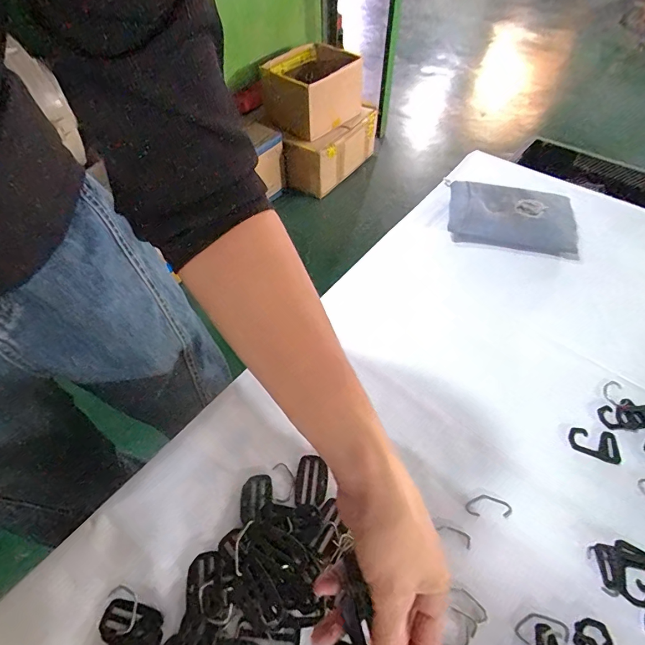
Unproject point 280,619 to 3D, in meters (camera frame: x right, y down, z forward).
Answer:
(-0.031, 0.216, 0.302)

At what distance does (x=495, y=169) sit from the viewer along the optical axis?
2.361ft

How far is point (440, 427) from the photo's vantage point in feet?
1.327

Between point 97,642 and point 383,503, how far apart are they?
24.7cm

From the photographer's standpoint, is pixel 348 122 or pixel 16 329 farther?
pixel 348 122

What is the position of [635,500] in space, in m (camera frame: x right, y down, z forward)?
(0.270, 0.153, 0.360)

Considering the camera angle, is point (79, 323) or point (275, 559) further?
point (79, 323)

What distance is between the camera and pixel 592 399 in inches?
16.63

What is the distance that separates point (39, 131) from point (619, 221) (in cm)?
70.1

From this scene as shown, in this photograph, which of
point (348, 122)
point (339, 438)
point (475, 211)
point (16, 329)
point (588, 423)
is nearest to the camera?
point (339, 438)

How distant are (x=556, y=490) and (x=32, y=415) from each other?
0.504m

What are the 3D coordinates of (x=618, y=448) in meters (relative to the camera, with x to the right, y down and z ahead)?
(0.277, 0.118, 0.390)

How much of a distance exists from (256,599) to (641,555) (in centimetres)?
30.4

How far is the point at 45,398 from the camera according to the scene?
41.9cm

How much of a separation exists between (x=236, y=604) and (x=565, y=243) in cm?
55.2

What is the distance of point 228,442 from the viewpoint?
394mm

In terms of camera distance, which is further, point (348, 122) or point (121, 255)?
point (348, 122)

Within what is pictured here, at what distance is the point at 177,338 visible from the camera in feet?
1.559

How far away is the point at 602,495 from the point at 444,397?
15.3 cm

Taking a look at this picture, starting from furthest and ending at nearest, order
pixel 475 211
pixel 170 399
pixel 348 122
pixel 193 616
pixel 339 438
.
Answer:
pixel 348 122 → pixel 475 211 → pixel 170 399 → pixel 193 616 → pixel 339 438

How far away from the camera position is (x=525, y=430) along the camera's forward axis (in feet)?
1.310

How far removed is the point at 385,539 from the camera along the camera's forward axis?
0.745 feet

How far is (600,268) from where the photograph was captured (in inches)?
21.58
